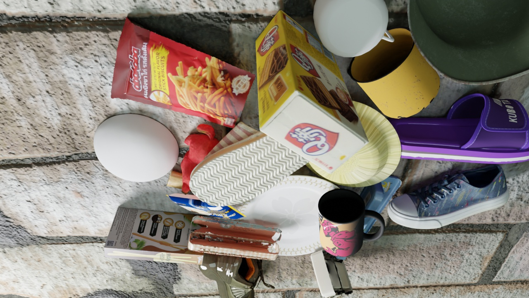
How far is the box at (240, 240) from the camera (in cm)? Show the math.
Edges: (189, 236), (279, 248)
Physical span: about 18.0 cm
Span in pixels = sqrt((279 - 189)^2 + (248 - 236)^2) = 91 px
Focal length: about 380 px
Depth = focal length * physical span / span in pixels = 380 * 18.0 / 91 = 75.2 cm
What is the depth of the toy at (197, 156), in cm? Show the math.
Edges: (214, 132), (181, 189)
Physical span: about 11.3 cm
Span in pixels = sqrt((214 - 181)^2 + (189 - 132)^2) = 66 px
Depth = focal length * physical span / span in pixels = 380 * 11.3 / 66 = 65.1 cm
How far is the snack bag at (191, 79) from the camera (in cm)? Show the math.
Edges: (116, 55), (244, 105)
Physical span: about 21.4 cm
Span in pixels = sqrt((244 - 116)^2 + (105 - 55)^2) = 137 px
Depth = focal length * physical span / span in pixels = 380 * 21.4 / 137 = 59.4 cm
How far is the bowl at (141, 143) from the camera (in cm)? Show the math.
Edges: (93, 147), (178, 147)
Physical span: about 15.1 cm
Span in pixels = 178 - 93 = 85 px
Depth = focal length * physical span / span in pixels = 380 * 15.1 / 85 = 67.5 cm
